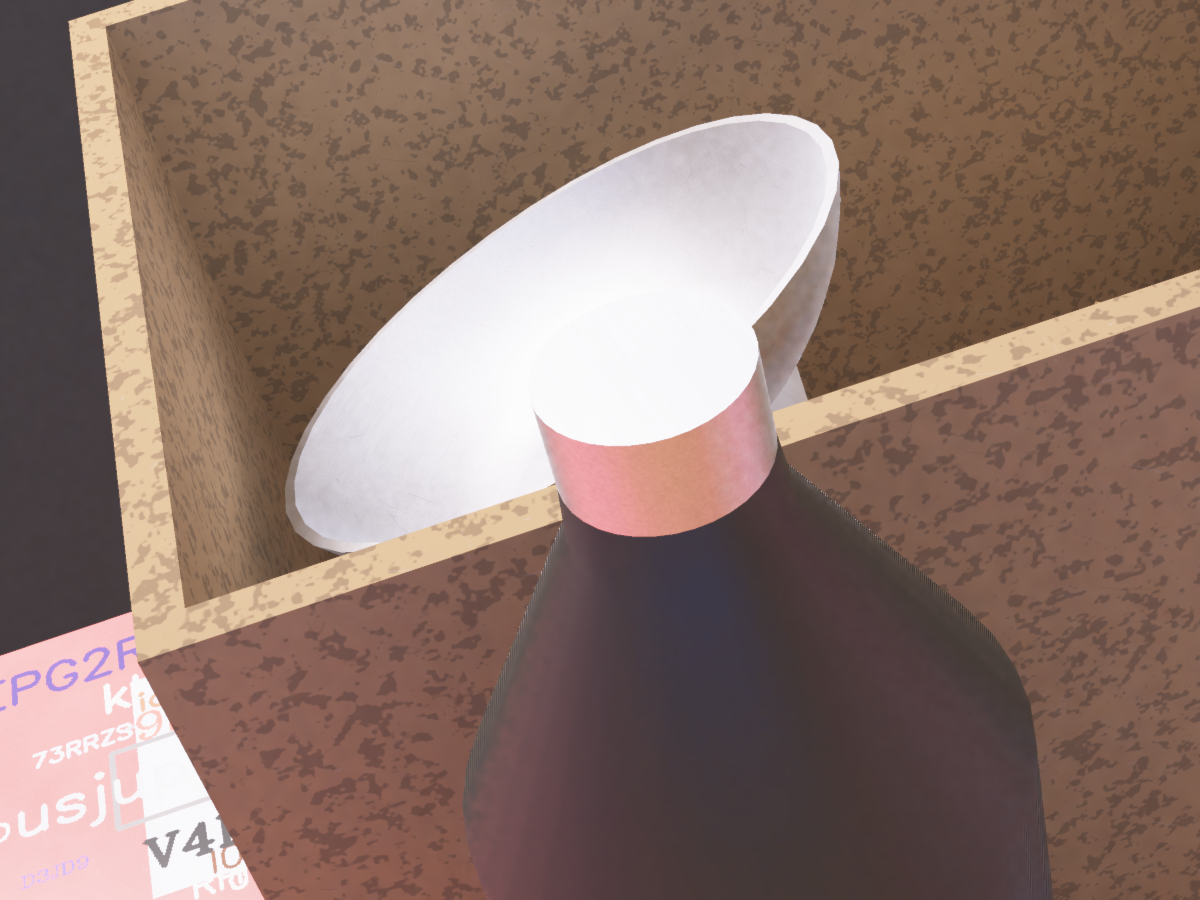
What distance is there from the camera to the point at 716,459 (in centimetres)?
25.7

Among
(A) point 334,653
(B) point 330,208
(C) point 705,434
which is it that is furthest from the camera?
(B) point 330,208

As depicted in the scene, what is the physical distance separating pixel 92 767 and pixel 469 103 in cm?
24.8

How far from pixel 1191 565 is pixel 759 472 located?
19.8 centimetres

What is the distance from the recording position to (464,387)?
569 mm

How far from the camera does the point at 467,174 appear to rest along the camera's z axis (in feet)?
2.04

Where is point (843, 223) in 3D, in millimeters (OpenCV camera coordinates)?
(79, -74, 669)

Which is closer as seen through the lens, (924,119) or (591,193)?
(591,193)

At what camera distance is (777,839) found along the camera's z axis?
27.6 centimetres

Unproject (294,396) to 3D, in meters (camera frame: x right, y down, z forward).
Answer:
(-0.097, -0.017, 0.658)

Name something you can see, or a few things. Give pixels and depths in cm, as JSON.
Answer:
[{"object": "bowl", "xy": [553, 263], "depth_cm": 57.8}]

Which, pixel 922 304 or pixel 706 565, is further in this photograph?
pixel 922 304

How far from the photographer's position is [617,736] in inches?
10.90

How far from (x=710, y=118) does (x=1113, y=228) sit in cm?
15.7

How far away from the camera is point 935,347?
711 millimetres

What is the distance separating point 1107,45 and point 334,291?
0.26 metres

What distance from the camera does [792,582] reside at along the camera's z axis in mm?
272

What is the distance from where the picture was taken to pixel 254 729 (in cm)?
39.4
